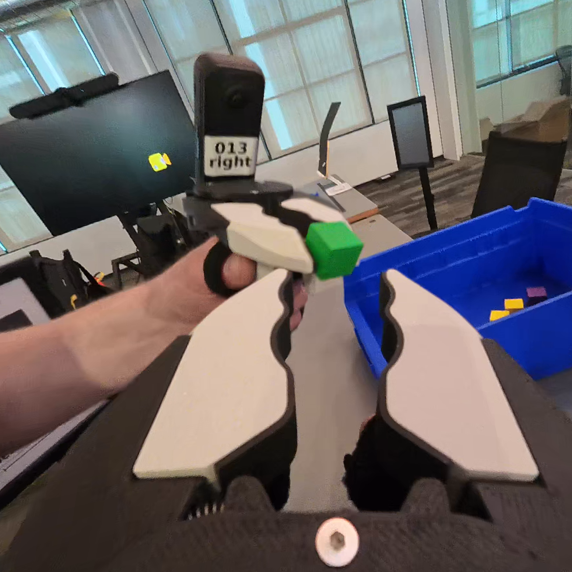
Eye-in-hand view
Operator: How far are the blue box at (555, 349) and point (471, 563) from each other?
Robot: 34 centimeters
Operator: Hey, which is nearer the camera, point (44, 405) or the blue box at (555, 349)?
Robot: the blue box at (555, 349)
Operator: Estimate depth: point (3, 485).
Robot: 59 centimeters
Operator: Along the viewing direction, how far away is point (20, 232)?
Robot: 493 centimeters
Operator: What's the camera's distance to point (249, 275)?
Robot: 21 centimeters
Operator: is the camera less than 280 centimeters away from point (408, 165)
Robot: yes
